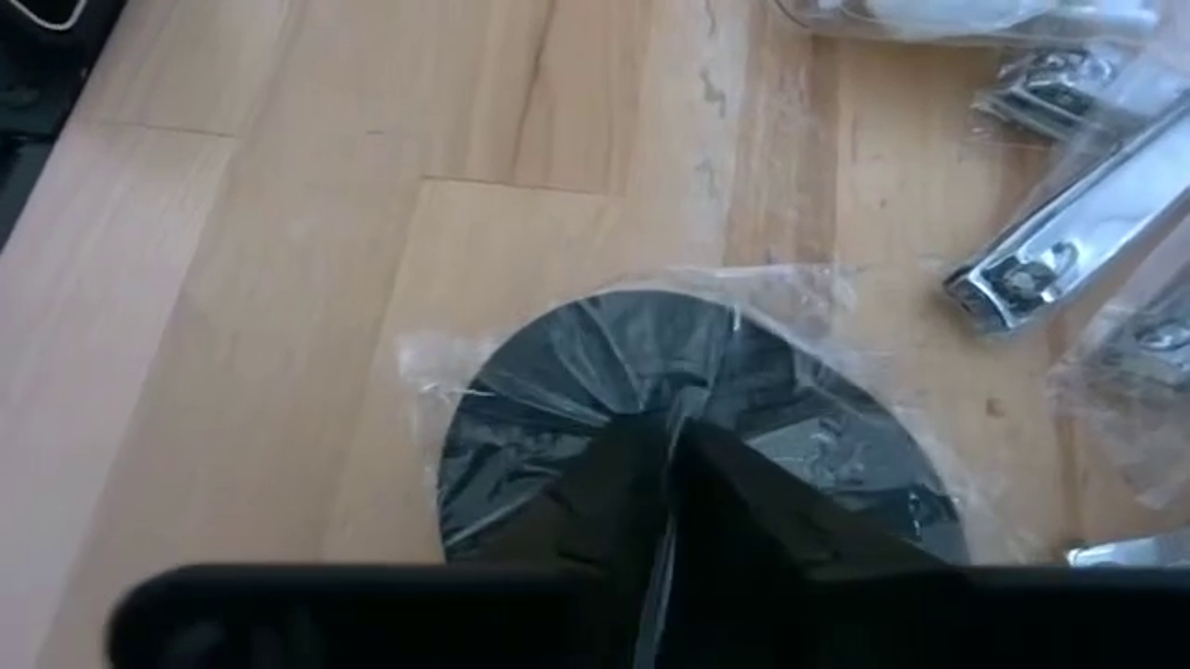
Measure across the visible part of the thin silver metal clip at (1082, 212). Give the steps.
Actual size ≈ 1.4 cm
Endpoints: (1063, 188), (1116, 256)
Apparent size = sqrt((1116 - 1063)^2 + (256 - 188)^2) = 86 px
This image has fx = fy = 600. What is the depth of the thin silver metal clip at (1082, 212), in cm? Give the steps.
Distance from the camera = focal length * actual size / apparent size = 600 * 1.4 / 86 = 9.8 cm
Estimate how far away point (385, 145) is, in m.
0.112
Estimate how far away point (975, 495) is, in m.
0.093
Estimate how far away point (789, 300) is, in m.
0.098
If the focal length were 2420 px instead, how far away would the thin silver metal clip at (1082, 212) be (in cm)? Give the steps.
Distance from the camera = focal length * actual size / apparent size = 2420 * 1.4 / 86 = 39.4 cm
